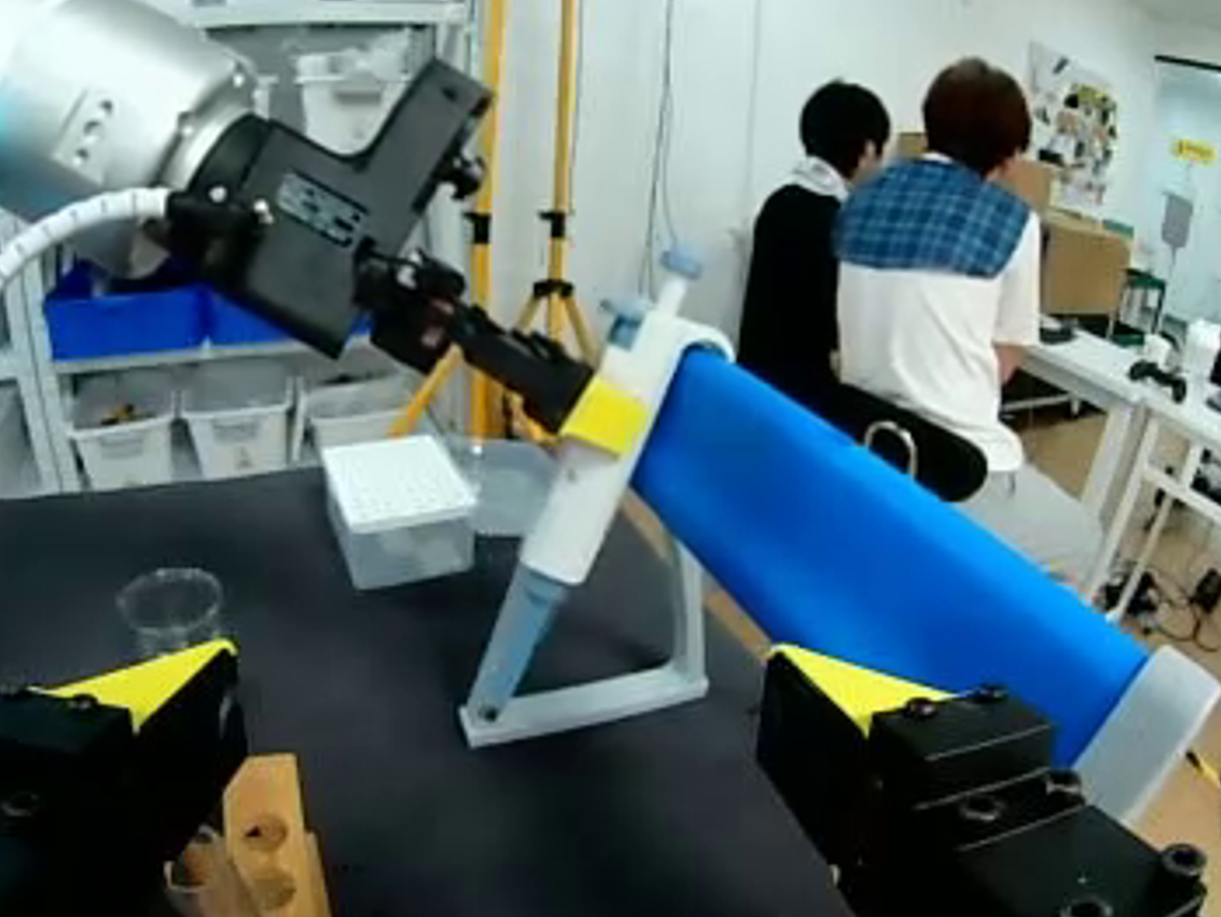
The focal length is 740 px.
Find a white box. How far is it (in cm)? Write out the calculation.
Location: (402, 503)
Edge pixels: (334, 522), (472, 499)
Apparent span = √((472 − 334)² + (522 − 499)²) = 140 px
Physical span ≈ 10.8 cm
Distance from the camera = focal length × physical span / apparent span = 740 × 10.8 / 140 = 57.1 cm
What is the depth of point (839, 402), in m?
1.176
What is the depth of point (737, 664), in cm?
48.5
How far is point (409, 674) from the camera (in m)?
0.476
